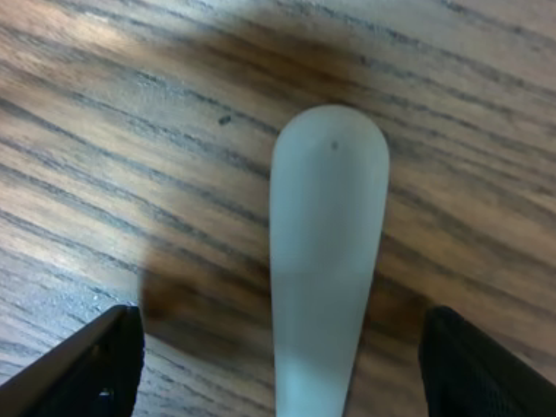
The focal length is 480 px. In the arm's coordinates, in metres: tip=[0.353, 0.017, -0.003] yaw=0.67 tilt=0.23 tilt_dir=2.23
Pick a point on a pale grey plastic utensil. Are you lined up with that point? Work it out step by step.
Pale grey plastic utensil: pixel (330, 150)
Where the gripper would land: (272, 318)
Offset right in the picture ≈ 0.011 m
Offset up in the picture ≈ 0.037 m
Picture right, in the arm's axes = (cos(yaw), sin(yaw)) = (cos(0.67), sin(0.67)) = (0.784, 0.621)
Picture up, in the arm's axes = (-sin(yaw), cos(yaw)) = (-0.621, 0.784)
Move = offset right · picture right + offset up · picture up = 0.011 · (0.784, 0.621) + 0.037 · (-0.621, 0.784) = (-0.014, 0.036) m
New position = tip + move = (0.353, 0.017) + (-0.014, 0.036) = (0.339, 0.053) m
Distance to move = √((-0.014)² + 0.036²) = 0.039 m
Lined up (within 0.02 m)? 0.039 ≥ 0.02, so no
